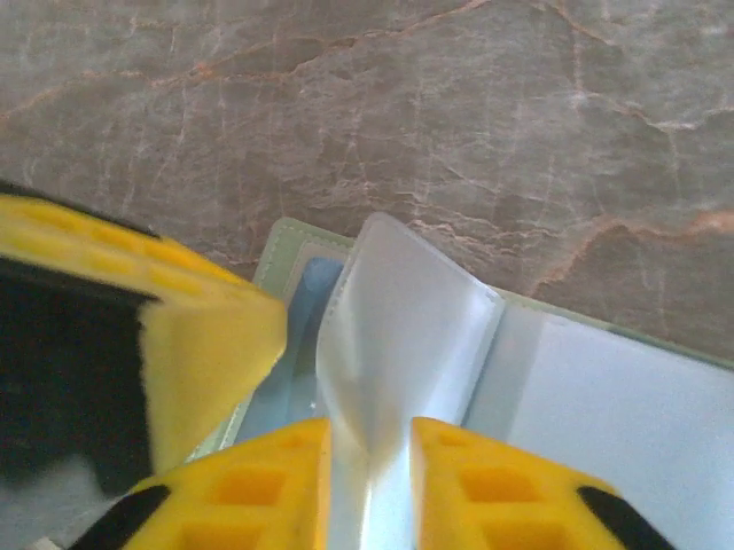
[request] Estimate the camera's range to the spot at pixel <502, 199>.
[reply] About 136 mm.
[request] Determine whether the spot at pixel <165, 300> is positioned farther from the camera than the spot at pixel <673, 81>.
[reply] No.
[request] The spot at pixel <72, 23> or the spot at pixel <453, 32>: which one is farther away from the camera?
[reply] The spot at pixel <72, 23>.
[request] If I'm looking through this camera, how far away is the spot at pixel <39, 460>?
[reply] About 72 mm.
